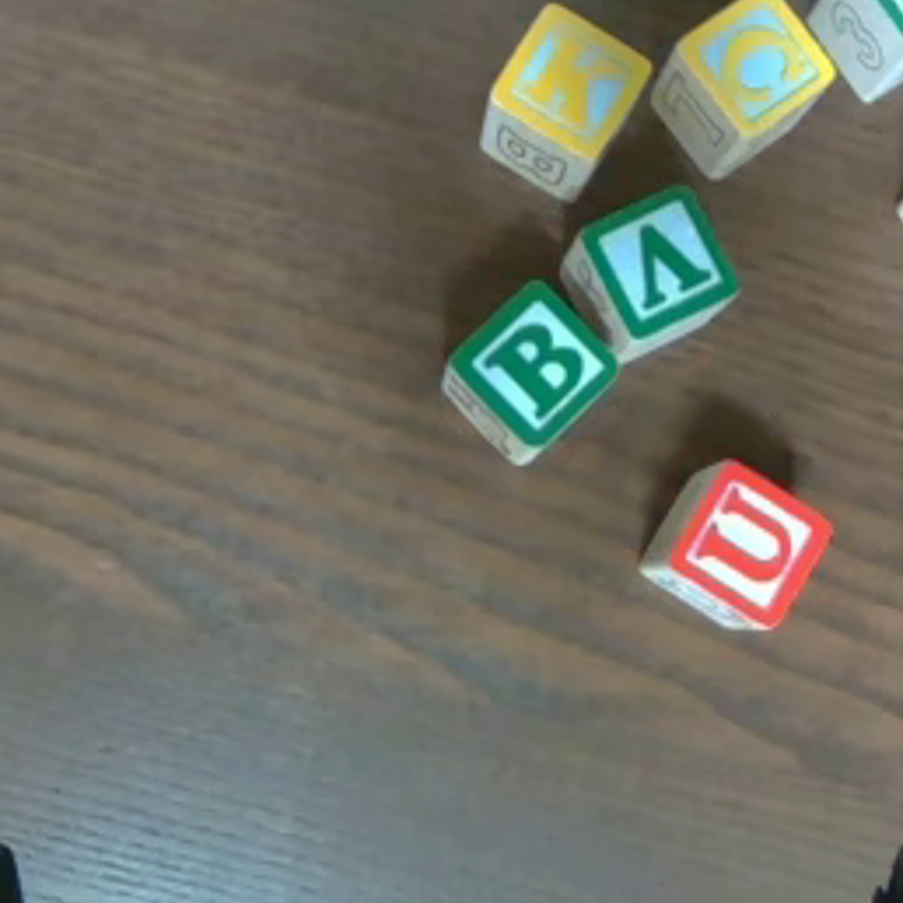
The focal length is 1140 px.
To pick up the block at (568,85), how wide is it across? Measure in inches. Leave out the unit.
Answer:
1.2
